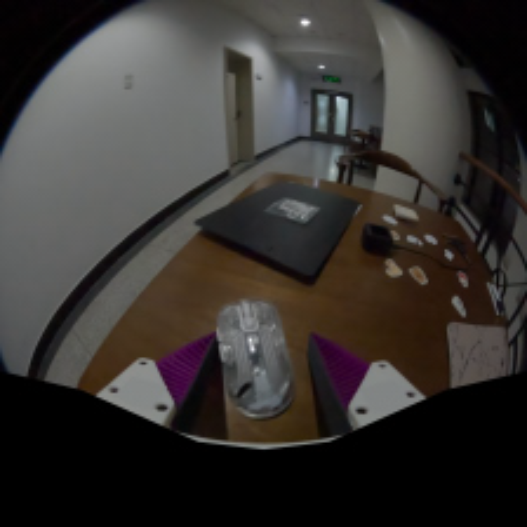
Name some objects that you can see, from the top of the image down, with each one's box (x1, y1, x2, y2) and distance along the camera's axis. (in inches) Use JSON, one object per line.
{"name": "glass double door", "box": [311, 89, 353, 144], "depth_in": 194.7}
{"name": "wooden chair", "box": [336, 151, 449, 212], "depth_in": 32.8}
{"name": "black laptop", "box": [195, 184, 360, 280], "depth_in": 13.6}
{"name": "small white box", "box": [393, 205, 419, 221], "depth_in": 16.2}
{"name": "black charger", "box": [362, 224, 393, 254], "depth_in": 11.9}
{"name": "small sticker", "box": [386, 259, 402, 278], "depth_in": 11.3}
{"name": "small sticker", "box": [409, 266, 428, 285], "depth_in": 10.8}

